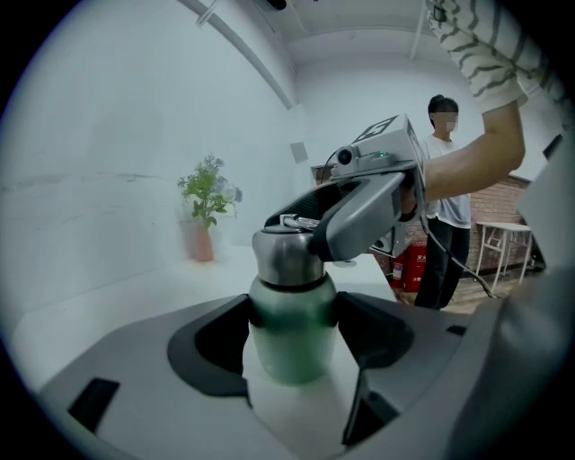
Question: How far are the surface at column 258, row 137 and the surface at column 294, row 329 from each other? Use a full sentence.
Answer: Taking depth into account, the surface at column 258, row 137 and the surface at column 294, row 329 are 1008 mm apart.

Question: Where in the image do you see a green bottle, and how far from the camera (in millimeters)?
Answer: column 289, row 337, 79 mm

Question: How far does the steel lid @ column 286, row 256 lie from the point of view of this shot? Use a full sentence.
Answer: From the lens, the steel lid @ column 286, row 256 is about 80 mm away.

